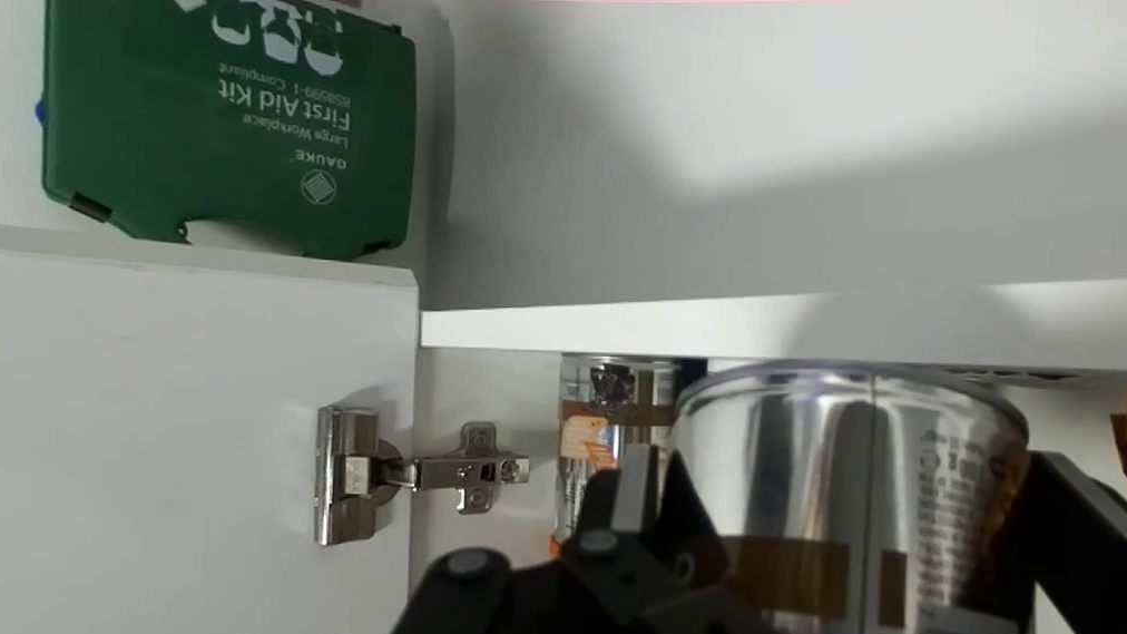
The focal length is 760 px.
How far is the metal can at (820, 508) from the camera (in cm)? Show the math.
Actual span ≈ 5.6 cm
Edge pixels: (704, 506), (1007, 512)
Apparent span = √((1007 - 704)² + (512 - 506)²) = 303 px
Depth = focal length · actual span / apparent span = 760 · 5.6 / 303 = 14.0 cm
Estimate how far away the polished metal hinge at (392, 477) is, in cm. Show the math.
Actual span ≈ 11.1 cm
Edge pixels: (316, 475), (527, 482)
Apparent span = √((527 - 316)² + (482 - 475)²) = 211 px
Depth = focal length · actual span / apparent span = 760 · 11.1 / 211 = 40.0 cm
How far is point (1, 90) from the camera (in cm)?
73.8
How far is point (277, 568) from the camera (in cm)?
36.7
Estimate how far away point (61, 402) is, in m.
0.314
